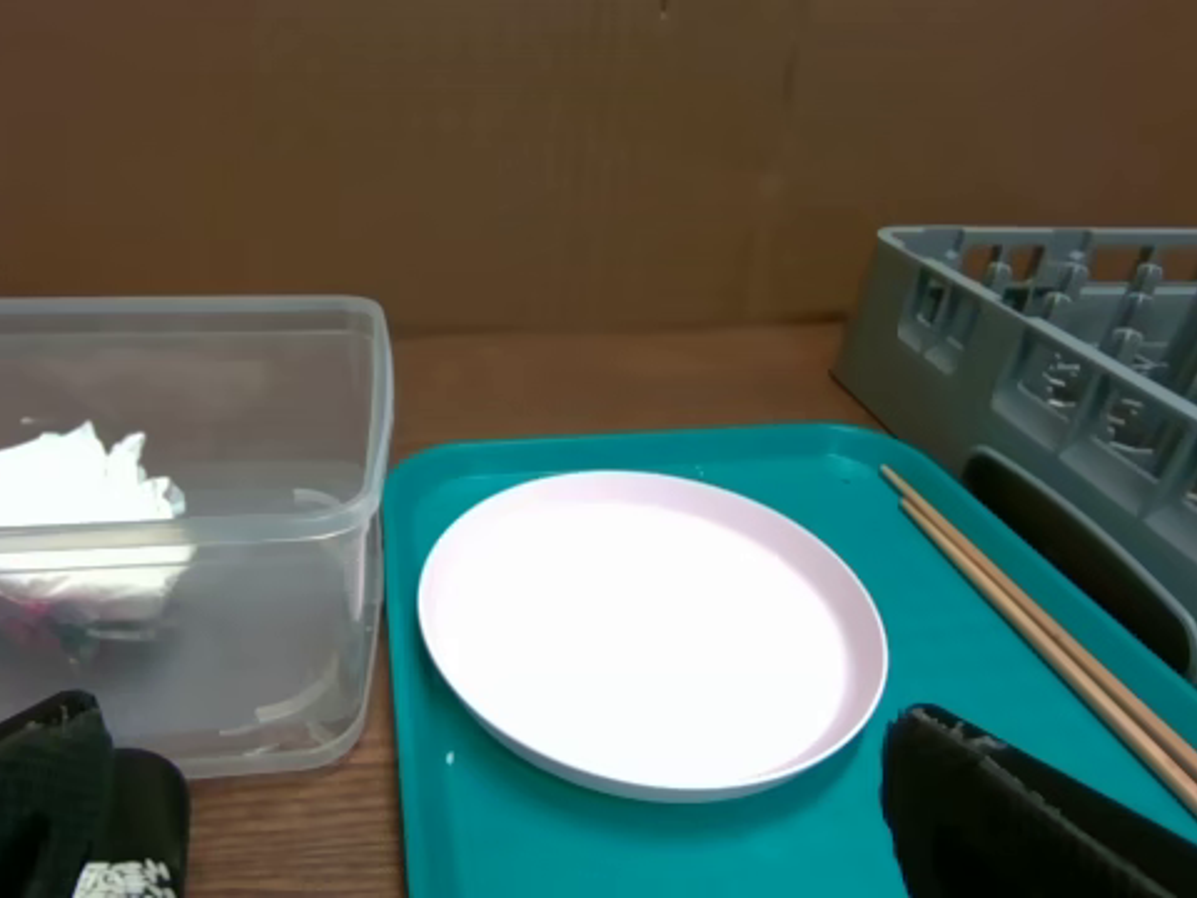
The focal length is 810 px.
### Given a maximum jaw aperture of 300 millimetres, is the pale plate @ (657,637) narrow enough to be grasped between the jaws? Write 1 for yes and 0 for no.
1

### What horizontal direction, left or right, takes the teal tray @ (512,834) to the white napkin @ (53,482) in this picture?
left

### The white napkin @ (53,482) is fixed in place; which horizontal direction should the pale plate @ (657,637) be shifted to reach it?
left

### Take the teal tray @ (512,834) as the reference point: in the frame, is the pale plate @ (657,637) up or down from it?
up

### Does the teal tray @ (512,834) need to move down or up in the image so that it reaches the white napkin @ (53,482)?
up

